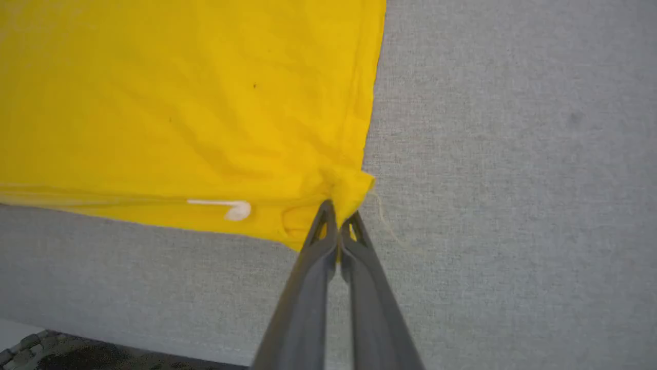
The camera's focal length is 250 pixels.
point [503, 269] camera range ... 5.5 inches
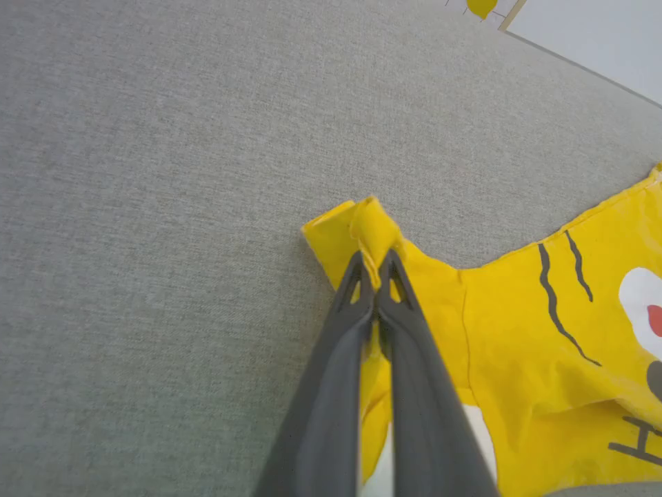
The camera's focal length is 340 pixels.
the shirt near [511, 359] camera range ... 6.6 inches
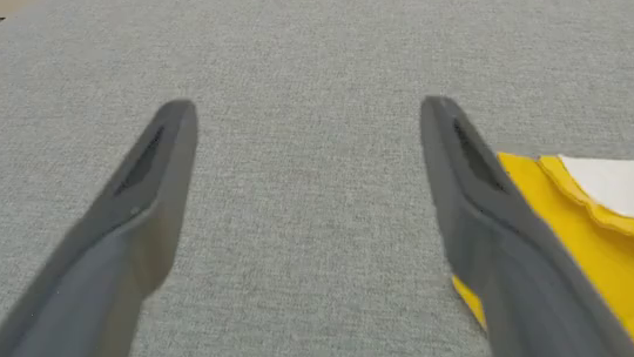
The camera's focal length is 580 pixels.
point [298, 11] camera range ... 15.3 inches
